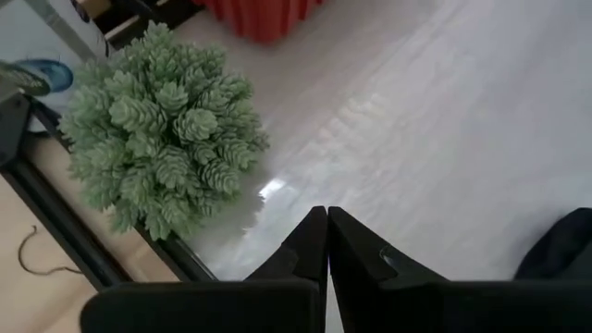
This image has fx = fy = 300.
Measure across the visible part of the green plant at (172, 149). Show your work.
Actual size ≈ 13.9 cm
Edge pixels: (104, 63), (219, 208)
Size in pixels = √((219 − 104)² + (208 − 63)²) = 185 px
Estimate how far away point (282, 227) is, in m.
0.304
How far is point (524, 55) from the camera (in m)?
0.388
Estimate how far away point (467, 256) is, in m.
0.306
